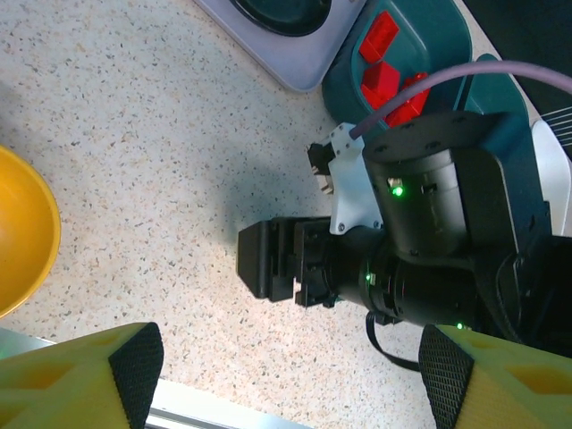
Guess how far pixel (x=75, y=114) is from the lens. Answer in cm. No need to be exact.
About 27cm from the camera.
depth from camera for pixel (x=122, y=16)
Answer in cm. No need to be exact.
Depth: 29cm.
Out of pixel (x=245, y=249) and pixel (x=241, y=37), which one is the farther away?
Pixel (x=241, y=37) is more distant.
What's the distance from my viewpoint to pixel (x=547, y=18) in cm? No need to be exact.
It's about 58cm away.
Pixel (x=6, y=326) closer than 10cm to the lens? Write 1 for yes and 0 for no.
0
